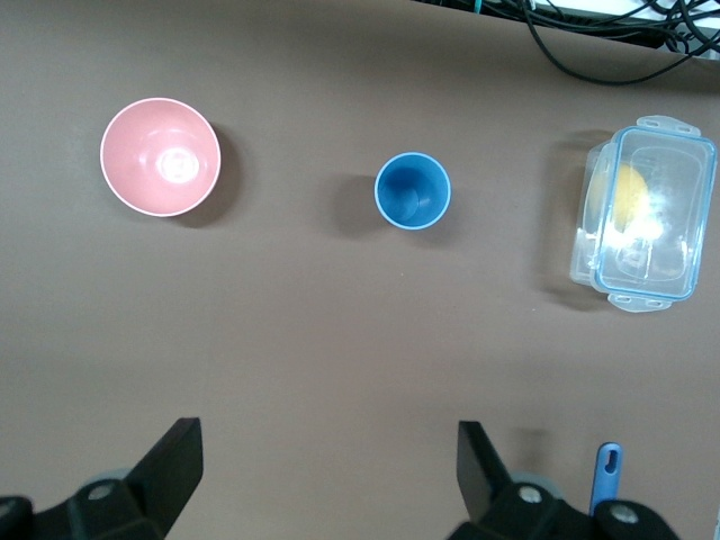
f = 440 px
### Which is the more distant of the spot at pixel column 174, row 106 and the spot at pixel column 390, row 423?
spot at pixel column 390, row 423

### What's the straight distance from the spot at pixel column 174, row 106 over to the spot at pixel column 390, row 423 in inches?
19.0

### Distance of the spot at pixel column 24, row 467 from the lens in inches?
22.0

### Estimate, in the real 3D scene, the distance from the spot at pixel column 24, row 467 to the spot at pixel column 312, row 441. Answer in inches.
14.6

### Given 10 in, is the spot at pixel column 599, row 32 nearer the camera than that?
nope

### Between the spot at pixel column 599, row 32 and the spot at pixel column 341, row 419, what's the distance in inches?
25.0

### How far away does the spot at pixel column 341, row 419 sit from the point where this was shot in inches?
23.0

### Estimate the camera's range to the spot at pixel column 312, row 441. Answer in inches.
23.0

